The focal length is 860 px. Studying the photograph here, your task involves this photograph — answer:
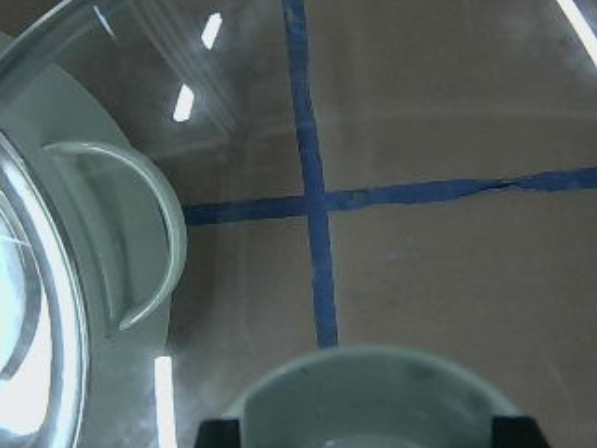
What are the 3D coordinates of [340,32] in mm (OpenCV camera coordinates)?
(20, -91, 404)

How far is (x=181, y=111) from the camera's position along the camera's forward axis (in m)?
0.42

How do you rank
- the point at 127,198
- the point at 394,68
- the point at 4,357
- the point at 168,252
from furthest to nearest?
the point at 394,68 → the point at 4,357 → the point at 127,198 → the point at 168,252

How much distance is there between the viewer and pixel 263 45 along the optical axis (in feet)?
1.34

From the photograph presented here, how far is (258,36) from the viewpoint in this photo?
1.336 ft

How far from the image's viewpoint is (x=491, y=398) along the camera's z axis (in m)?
0.16

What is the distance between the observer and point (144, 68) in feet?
1.36

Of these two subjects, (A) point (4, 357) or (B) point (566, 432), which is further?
(B) point (566, 432)

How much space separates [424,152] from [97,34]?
0.23m

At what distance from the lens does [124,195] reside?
0.33 m

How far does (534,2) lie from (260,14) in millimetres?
129

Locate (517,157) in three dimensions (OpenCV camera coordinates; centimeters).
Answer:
(10.4, -3.1, 40.7)

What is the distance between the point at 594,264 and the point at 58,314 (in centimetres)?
24.8

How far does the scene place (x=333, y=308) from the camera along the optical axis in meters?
0.43

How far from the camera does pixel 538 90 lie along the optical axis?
40.0 centimetres

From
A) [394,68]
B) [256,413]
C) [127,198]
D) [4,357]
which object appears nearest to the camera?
[256,413]

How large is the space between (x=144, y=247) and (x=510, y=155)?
18.0cm

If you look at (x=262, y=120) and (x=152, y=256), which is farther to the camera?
(x=262, y=120)

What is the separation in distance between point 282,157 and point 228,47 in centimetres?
5.9

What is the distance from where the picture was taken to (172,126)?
418 millimetres

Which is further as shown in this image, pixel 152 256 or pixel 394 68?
pixel 394 68

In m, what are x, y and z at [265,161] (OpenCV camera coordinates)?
(-0.016, -0.030, 0.418)

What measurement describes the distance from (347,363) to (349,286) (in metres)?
0.26
